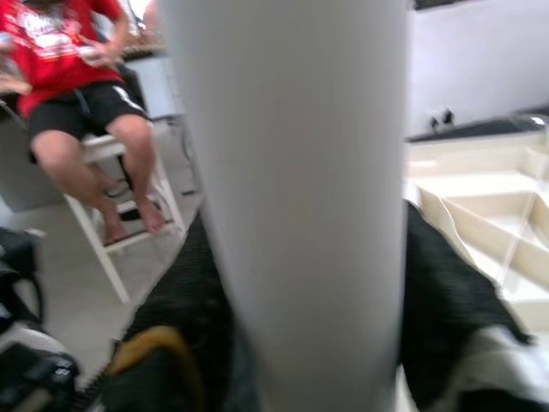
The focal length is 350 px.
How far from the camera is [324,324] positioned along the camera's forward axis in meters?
0.056

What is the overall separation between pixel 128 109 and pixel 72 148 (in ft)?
0.687

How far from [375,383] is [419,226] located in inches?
1.23

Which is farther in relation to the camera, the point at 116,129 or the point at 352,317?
the point at 116,129

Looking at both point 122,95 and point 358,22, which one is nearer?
point 358,22

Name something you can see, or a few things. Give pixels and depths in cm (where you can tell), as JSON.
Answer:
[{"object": "white chair", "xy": [105, 149], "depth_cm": 109.7}, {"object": "leg", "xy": [292, 198]}]

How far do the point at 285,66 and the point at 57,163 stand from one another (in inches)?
44.31

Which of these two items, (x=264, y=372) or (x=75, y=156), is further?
(x=75, y=156)

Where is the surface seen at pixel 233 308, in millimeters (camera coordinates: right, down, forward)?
(-8, 19, 61)

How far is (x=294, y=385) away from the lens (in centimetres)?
6.3

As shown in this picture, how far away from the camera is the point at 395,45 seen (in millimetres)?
54

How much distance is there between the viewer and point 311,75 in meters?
0.051

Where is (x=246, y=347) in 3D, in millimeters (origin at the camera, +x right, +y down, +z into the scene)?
(-5, 26, 63)

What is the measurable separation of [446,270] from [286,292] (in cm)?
2.8

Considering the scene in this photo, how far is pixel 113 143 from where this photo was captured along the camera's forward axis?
1106 mm

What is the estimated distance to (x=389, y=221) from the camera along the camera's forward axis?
0.190 feet

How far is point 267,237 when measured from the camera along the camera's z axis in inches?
2.21

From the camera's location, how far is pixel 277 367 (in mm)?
62
